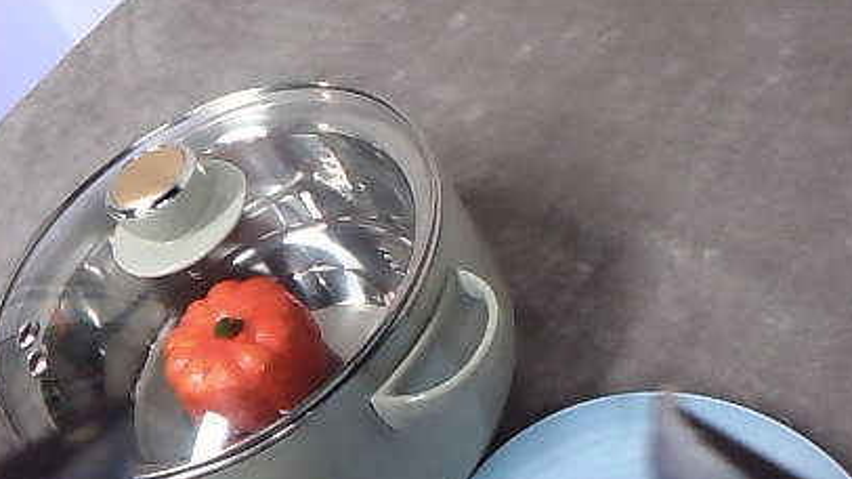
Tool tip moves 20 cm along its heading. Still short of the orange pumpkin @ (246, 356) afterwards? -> Yes
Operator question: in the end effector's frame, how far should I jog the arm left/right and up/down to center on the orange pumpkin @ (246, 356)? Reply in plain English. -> The in-plane displacement from the gripper axis to the orange pumpkin @ (246, 356) amounts to 0.069 m to the left and 0.145 m down.
